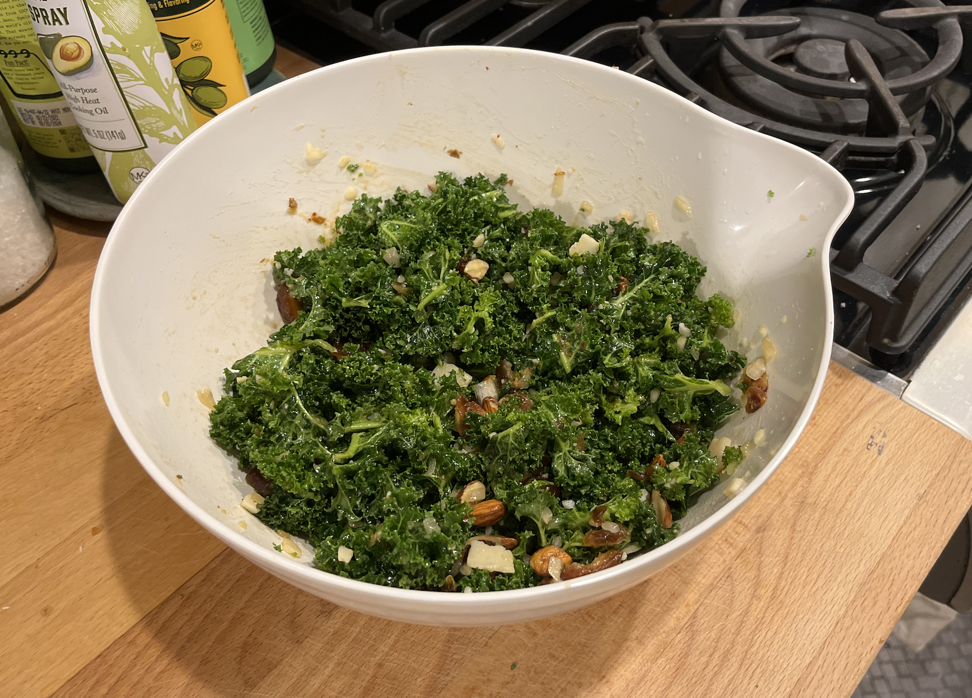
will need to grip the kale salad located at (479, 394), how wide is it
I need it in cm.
around 21.2 centimeters

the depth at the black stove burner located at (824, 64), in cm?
around 47.3 centimeters

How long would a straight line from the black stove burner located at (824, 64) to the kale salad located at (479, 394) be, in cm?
around 25.9 centimeters

